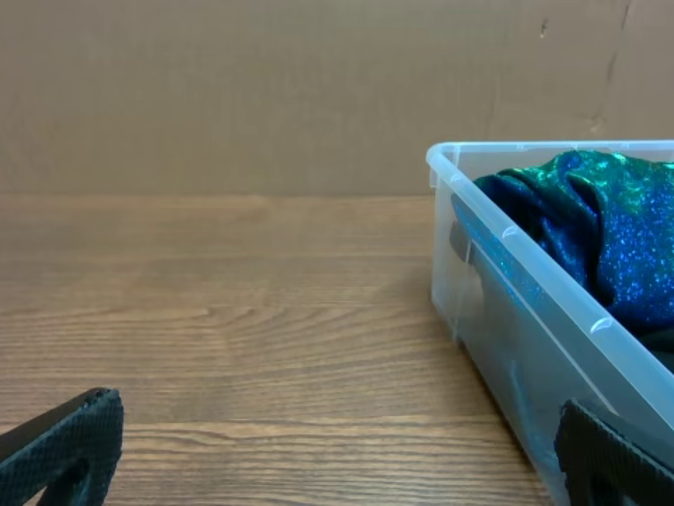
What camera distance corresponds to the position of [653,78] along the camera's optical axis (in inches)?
22.61

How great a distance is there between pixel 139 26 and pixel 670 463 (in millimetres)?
596

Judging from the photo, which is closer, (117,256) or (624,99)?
(117,256)

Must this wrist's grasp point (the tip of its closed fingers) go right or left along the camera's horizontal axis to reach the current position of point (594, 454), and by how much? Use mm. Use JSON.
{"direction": "right", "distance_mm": 47}

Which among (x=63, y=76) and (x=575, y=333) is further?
(x=63, y=76)

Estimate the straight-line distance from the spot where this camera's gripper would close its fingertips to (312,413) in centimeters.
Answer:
21.9

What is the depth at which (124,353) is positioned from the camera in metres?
0.346

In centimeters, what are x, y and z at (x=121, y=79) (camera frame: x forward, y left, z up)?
(53.9, 25.6, 20.6)

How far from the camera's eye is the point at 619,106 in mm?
589

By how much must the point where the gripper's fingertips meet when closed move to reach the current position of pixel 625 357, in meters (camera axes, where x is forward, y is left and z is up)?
(0.070, -0.107, -0.005)

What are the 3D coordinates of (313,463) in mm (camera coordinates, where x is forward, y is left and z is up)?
(270, 14, -125)

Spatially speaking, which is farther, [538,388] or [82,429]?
[538,388]

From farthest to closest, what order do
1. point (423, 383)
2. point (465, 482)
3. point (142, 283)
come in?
point (142, 283) → point (423, 383) → point (465, 482)

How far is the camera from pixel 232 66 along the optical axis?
539mm

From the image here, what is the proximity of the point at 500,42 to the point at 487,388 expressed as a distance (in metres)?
0.422

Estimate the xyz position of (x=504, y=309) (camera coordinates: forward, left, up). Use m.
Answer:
(0.275, -0.101, -0.034)

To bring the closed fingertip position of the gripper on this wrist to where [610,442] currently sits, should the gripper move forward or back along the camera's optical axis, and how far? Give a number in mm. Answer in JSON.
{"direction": "back", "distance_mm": 19}

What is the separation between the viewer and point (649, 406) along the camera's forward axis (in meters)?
0.152

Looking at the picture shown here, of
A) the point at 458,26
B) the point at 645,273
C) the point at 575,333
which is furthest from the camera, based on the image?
the point at 458,26

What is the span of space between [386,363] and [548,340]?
0.144 metres

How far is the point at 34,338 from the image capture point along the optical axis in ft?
1.176

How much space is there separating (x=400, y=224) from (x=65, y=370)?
0.373 m

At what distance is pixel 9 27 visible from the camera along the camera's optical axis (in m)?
0.506

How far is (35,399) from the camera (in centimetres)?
30.4

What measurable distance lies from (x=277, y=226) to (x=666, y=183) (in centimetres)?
37.7

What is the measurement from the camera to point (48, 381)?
320 millimetres

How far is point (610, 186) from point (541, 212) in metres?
0.040
